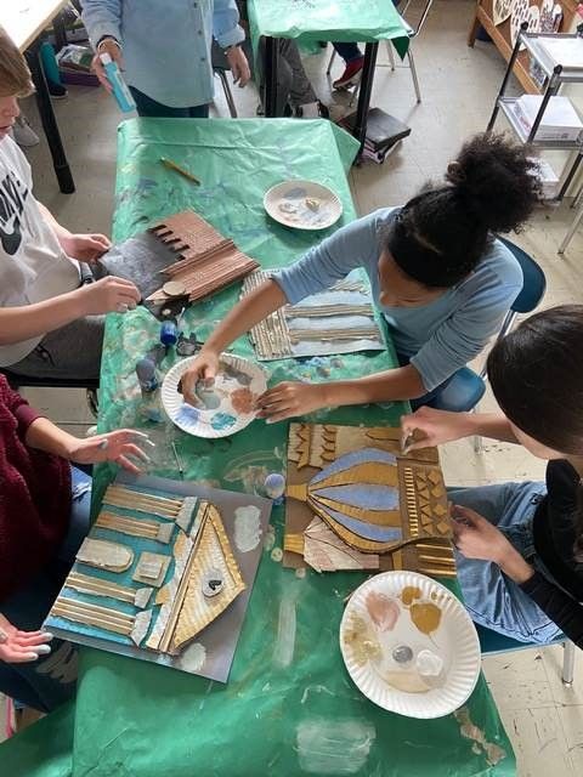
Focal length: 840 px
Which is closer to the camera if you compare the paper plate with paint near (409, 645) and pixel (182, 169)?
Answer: the paper plate with paint near (409, 645)
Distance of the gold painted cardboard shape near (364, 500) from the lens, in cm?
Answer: 132.6 cm
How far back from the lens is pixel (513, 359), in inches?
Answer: 47.7 in
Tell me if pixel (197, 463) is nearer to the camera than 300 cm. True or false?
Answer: true
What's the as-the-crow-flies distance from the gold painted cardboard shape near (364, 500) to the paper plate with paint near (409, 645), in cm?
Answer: 23.3 cm
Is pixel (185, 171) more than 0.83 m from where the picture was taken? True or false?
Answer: true
